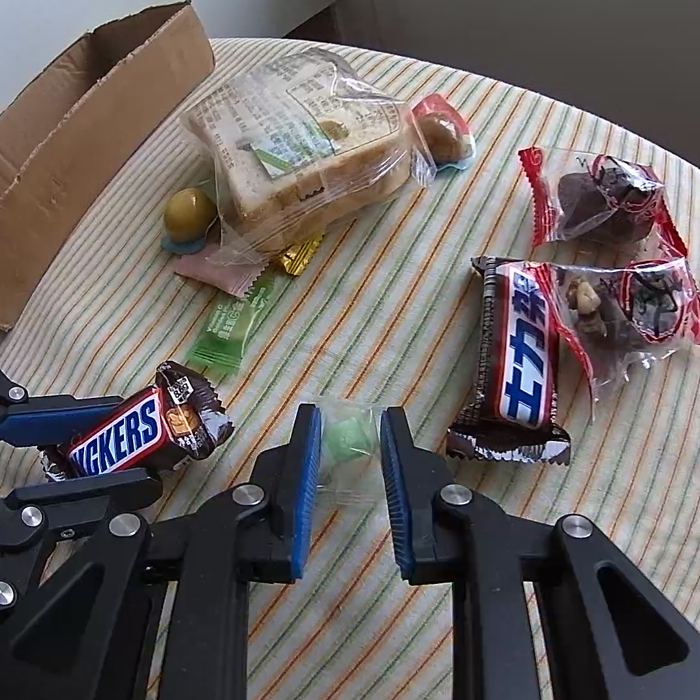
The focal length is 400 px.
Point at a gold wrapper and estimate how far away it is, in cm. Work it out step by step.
Location: (301, 254)
Endpoints: (279, 271), (320, 246)
Span in the image = sqrt((320 - 279)**2 + (271 - 246)**2) = 48 px
Actual span ~ 2.0 cm
Depth = focal length * actual span / span in the image = 400 * 2.0 / 48 = 16.7 cm
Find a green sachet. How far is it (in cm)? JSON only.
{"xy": [229, 329], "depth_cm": 15.5}
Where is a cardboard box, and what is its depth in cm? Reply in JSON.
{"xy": [63, 166], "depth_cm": 17.5}
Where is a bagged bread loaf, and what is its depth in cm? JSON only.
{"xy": [304, 152], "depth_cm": 13.9}
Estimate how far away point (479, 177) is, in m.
0.173
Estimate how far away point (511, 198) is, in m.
0.165
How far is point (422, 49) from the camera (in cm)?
56.4
